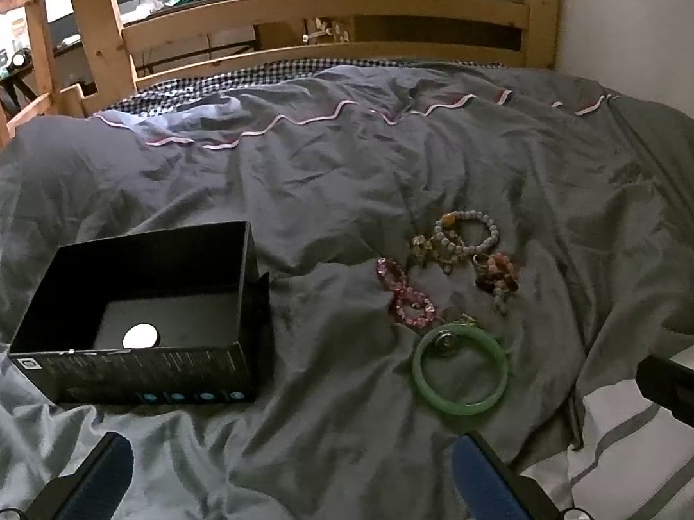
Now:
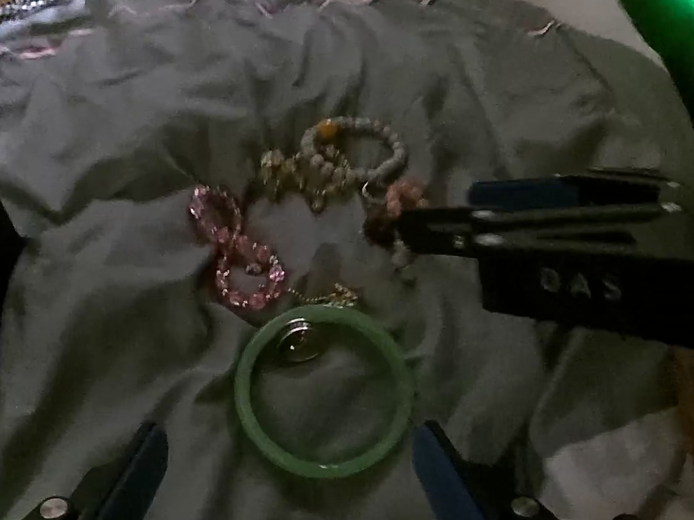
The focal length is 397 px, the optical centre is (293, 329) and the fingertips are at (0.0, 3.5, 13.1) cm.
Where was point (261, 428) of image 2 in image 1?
[428, 386]
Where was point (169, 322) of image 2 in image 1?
[375, 331]
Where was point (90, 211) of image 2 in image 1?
[319, 269]
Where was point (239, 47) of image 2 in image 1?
[386, 160]
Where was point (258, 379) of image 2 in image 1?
[424, 362]
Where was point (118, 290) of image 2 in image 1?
[352, 312]
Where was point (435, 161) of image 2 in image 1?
[517, 238]
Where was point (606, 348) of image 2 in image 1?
[623, 335]
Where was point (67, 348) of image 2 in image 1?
[324, 341]
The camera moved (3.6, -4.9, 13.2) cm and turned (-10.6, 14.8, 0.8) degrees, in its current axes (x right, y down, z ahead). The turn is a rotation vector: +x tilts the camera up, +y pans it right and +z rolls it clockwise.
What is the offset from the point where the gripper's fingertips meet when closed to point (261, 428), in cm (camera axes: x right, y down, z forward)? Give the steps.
In image 1: (428, 386)
Lens distortion: small
Without the rotation = (428, 386) rotated by (10.6, -14.8, -0.8) degrees = (320, 310)
Parallax in y = 310 − 428 = -118 px
Pixels from centre = 310 − 329 = -19 px
Depth = (focal length × move down − pixels from centre × move ahead) ÷ parallax = (397 × (-4.9) − (-19) × 13.2) ÷ (-118) = (-1945.3 − (-250.8)) ÷ (-118) = -1694.5 ÷ (-118) = 14.4 cm
Right of the camera = (x − centre x) × depth ÷ focal length = (261 − 293) × 14.4 ÷ 397 = -1.2 cm
Down from the camera = (y − centre y) × depth ÷ focal length = (428 − 329) × 14.4 ÷ 397 = 3.6 cm
From the fingertips = (right, down, depth) − fingertips = (-1.2, 3.6, 14.4) − (0.0, 3.5, 13.1) = (-1.2, 0.1, 1.3) cm
Between the fingers? maybe
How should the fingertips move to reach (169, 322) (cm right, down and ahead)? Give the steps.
In image 1: (375, 331)
Lens distortion: too large to triangulate
Depth ≈ 15.3 cm
Right of the camera ≈ -5.0 cm
Down from the camera ≈ -0.3 cm
From the fingertips = (right, down, depth) − fingertips = (-5.0, -0.3, 15.3) − (0.0, 3.5, 13.1) = (-5.0, -3.8, 2.2) cm
Between the fingers? no
